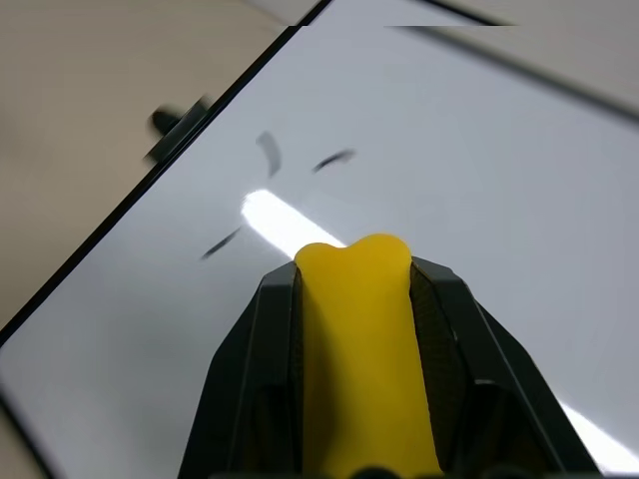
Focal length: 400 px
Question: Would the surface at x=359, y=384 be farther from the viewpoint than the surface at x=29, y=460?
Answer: Nope.

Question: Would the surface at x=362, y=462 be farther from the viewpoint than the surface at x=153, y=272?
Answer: Nope.

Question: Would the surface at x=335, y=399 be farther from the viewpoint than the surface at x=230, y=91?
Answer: Nope.

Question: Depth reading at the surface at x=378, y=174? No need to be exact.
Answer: 14cm.

